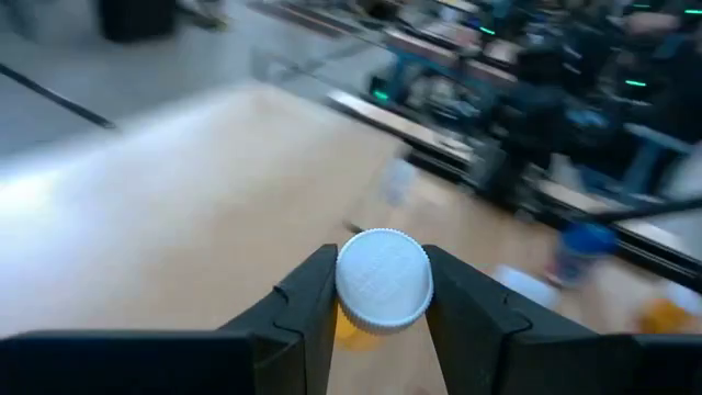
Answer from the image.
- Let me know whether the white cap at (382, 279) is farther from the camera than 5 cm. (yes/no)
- yes
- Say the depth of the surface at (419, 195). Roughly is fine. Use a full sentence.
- The camera is separated from the surface at (419, 195) by 59 cm.
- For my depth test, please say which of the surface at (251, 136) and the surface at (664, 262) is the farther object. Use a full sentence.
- Of the surface at (251, 136) and the surface at (664, 262), the more distant from the viewpoint is the surface at (664, 262).
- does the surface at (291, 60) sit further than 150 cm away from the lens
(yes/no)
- yes
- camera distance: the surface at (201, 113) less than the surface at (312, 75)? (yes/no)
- yes
